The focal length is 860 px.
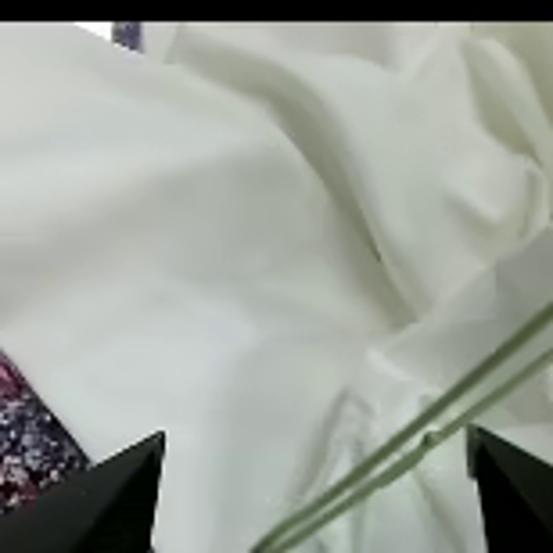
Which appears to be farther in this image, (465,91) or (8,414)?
(465,91)

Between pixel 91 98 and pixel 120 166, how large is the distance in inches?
1.35

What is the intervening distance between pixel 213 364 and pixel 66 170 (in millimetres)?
110

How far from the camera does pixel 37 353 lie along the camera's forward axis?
1.220 ft

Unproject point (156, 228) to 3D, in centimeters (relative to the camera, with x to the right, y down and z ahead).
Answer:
(-5.6, -2.2, 40.5)

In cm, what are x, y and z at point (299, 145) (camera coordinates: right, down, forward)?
(1.2, -6.7, 44.9)

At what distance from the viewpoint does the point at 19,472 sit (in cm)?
35.7

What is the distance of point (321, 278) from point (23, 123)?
0.159 metres

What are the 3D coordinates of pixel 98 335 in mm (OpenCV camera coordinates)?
(-79, 26, 385)

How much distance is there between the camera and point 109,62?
412mm

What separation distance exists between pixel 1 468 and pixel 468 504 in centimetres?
22.4

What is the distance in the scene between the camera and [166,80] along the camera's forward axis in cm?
42.0

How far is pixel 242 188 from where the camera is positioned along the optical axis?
42.7 cm

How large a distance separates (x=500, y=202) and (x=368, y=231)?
8.3cm

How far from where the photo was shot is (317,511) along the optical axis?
0.402 metres

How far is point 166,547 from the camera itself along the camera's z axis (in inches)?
14.84

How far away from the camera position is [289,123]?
447 mm

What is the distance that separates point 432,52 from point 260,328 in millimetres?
198

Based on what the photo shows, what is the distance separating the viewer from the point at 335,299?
0.441 m
